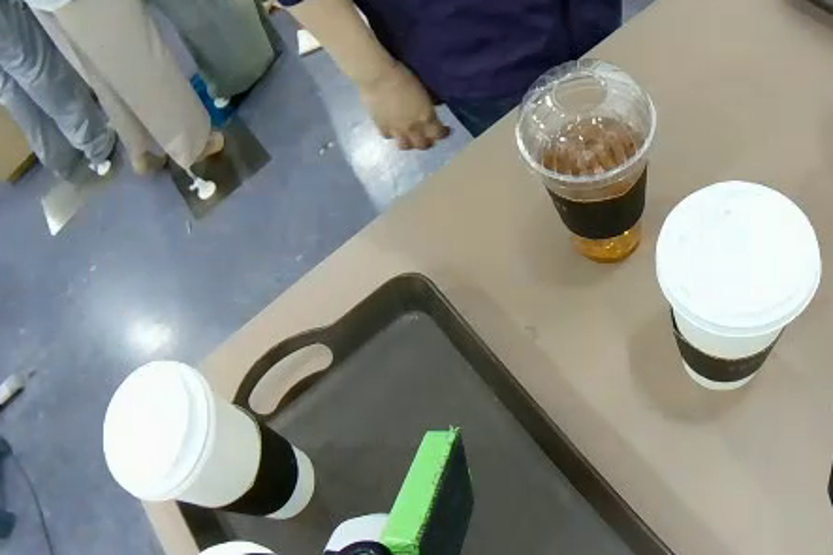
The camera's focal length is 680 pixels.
Direction check: does moving the iced coffee cup at 587,121 to the white cup at 738,245 mean going left or right in the image?
Answer: Right.
Is the iced coffee cup at 587,121 more than 45 mm wide from edge to edge? (Y/N)
Answer: Y.
If someone slid the white cup at 738,245 over to the iced coffee cup at 587,121, would it travel up or down in the frame?
Answer: Up.
